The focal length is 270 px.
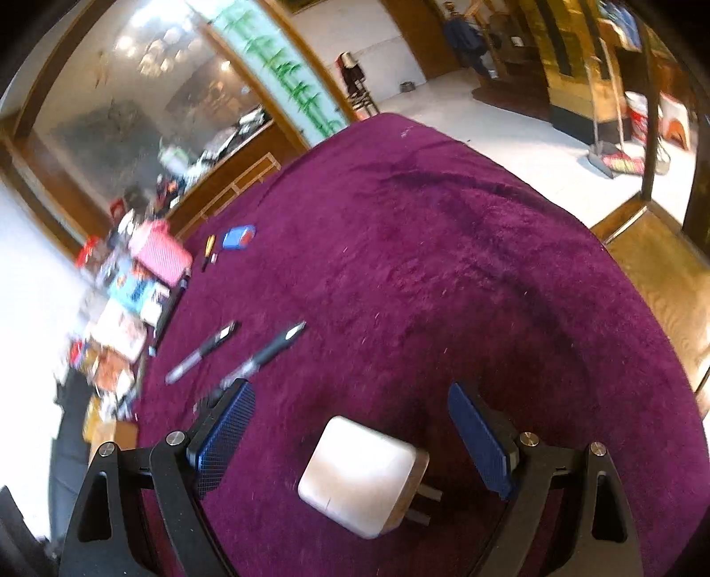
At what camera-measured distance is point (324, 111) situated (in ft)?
3.36

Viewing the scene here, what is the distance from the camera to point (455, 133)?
177.7cm

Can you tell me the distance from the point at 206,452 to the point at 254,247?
34.4cm

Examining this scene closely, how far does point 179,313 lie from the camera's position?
40.3 centimetres

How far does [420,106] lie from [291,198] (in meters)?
3.21

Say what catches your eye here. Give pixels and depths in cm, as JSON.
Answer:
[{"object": "white plug adapter", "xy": [362, 475], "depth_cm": 10.5}]

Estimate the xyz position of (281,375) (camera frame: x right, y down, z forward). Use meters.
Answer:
(-0.053, 0.054, 0.200)

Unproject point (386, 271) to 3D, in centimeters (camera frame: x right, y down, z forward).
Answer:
(2.7, -2.6, 20.6)

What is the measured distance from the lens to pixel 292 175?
1.576 feet

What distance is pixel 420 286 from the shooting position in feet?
0.60

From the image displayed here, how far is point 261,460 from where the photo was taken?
163mm

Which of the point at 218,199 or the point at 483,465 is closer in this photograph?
the point at 483,465

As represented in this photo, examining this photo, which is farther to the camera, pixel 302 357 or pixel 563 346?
pixel 302 357

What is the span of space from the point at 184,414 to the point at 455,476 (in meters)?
0.27

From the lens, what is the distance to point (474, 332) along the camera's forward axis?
14.2 centimetres

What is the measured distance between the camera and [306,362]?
0.20 m

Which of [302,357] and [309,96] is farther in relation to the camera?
[309,96]

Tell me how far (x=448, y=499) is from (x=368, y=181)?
0.32 meters
